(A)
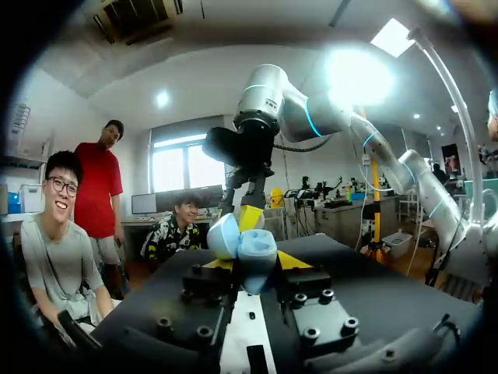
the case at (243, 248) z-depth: 0.092 meters
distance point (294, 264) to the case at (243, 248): 0.032 meters
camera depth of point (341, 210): 1.422 meters
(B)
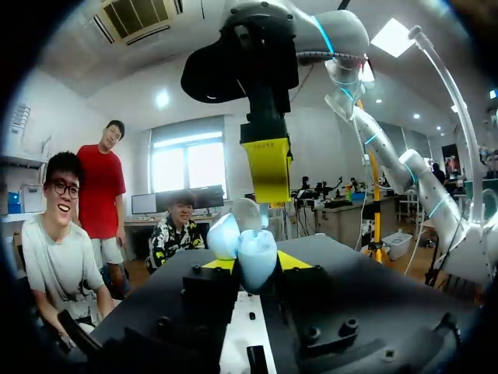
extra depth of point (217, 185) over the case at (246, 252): 2.312 meters
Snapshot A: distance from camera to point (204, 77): 1.668 meters
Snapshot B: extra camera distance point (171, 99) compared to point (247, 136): 1.848 meters
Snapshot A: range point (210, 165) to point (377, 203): 2.575 meters
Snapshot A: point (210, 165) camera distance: 2.791 meters
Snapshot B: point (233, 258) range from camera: 0.097 meters
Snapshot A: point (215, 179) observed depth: 2.784 meters
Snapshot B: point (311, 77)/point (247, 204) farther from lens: point (311, 77)
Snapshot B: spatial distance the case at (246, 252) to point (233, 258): 0.010 meters
